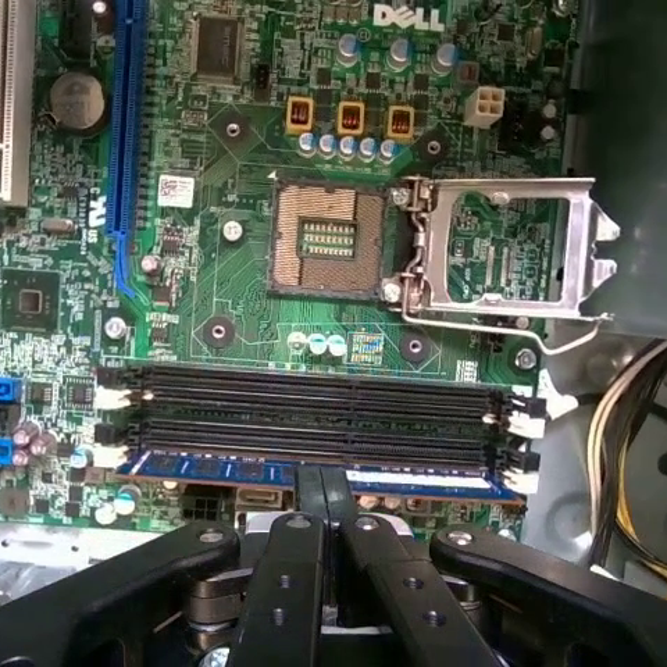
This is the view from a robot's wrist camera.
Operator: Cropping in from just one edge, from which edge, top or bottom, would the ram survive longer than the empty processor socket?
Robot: Top
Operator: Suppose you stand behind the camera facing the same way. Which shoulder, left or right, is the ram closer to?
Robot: Left
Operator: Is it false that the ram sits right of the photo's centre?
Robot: Yes
